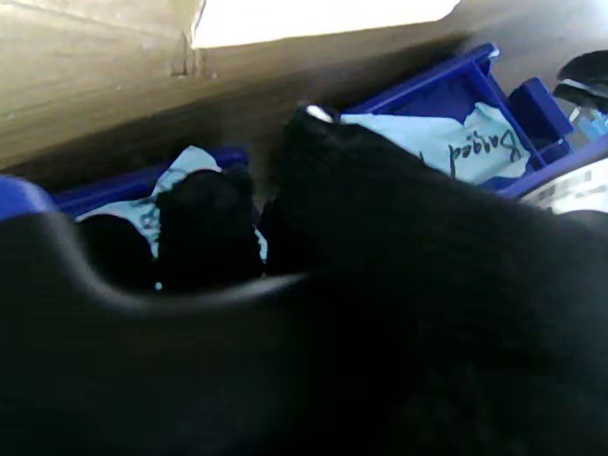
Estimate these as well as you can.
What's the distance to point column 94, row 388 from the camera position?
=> roughly 6.3 cm
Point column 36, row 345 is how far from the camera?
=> roughly 6.3 cm
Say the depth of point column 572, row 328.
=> roughly 7.1 cm
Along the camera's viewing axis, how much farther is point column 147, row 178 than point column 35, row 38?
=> roughly 10.8 cm
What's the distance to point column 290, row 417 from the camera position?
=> roughly 6.9 cm
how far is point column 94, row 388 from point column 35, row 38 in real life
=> roughly 14.9 cm
